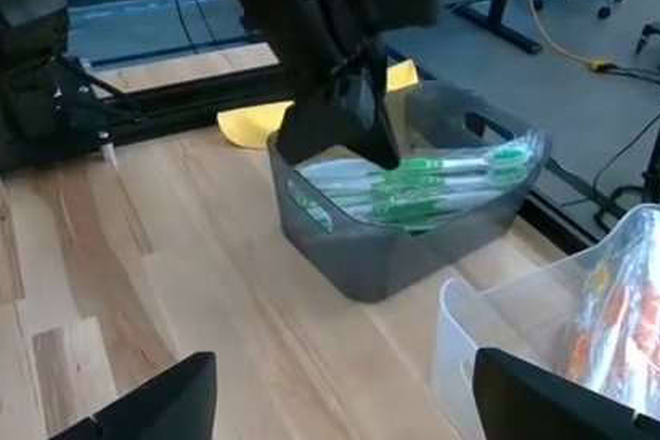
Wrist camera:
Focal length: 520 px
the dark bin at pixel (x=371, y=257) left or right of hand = right
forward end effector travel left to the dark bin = 9 inches
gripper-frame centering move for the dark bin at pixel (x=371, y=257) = right: 1 inch, down: 2 inches
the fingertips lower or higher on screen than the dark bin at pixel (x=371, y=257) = lower
